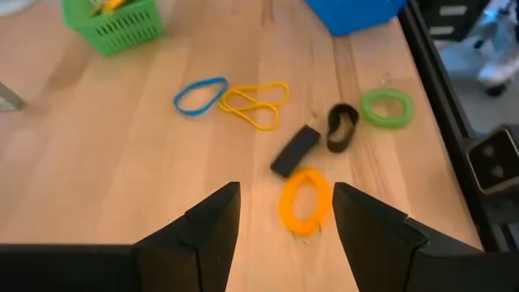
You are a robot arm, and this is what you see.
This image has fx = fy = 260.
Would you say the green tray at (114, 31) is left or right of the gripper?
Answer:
left
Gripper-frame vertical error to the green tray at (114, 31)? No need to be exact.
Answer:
up: 3 inches
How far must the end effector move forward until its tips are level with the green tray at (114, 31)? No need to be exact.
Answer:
11 inches
